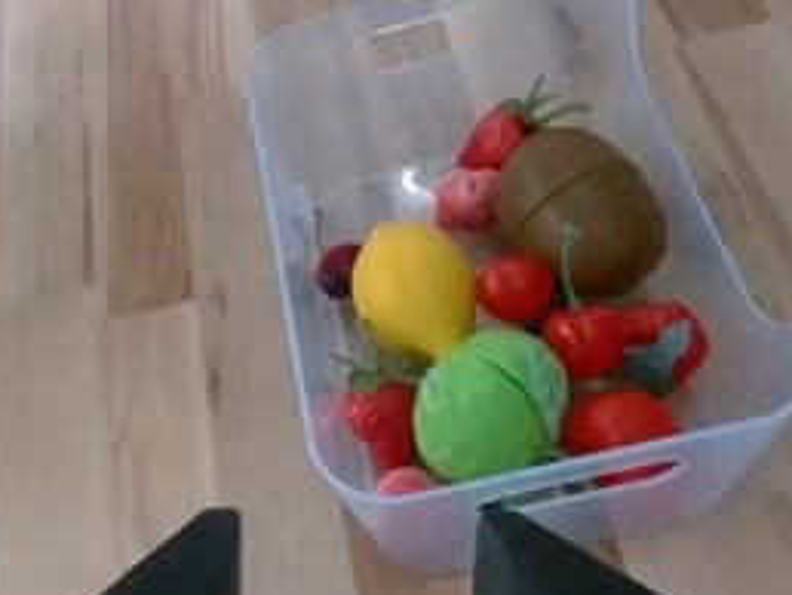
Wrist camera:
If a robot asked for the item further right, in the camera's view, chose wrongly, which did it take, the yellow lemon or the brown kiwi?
the yellow lemon
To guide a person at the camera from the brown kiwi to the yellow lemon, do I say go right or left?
left
